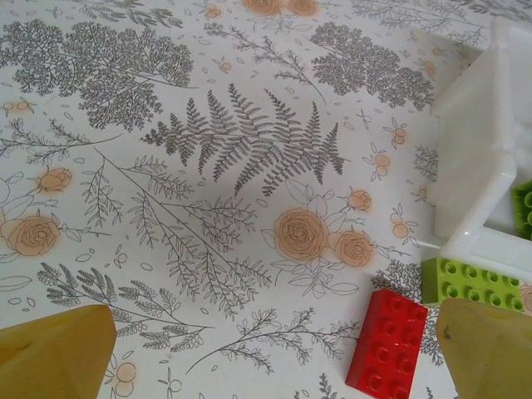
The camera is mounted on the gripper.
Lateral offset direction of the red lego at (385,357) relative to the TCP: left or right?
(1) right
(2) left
1
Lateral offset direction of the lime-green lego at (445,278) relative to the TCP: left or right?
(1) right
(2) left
1
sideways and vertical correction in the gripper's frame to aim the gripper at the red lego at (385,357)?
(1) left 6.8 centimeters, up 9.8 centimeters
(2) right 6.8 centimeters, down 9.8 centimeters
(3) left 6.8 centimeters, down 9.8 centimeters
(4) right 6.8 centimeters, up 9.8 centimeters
2
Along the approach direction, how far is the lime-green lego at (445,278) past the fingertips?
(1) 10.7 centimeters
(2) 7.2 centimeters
1
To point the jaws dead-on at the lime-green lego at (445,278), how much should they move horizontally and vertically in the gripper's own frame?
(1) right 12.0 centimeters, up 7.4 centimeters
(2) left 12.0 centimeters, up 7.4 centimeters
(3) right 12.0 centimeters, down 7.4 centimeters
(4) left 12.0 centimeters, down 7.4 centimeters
3
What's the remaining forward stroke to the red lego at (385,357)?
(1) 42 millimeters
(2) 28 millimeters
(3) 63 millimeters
3
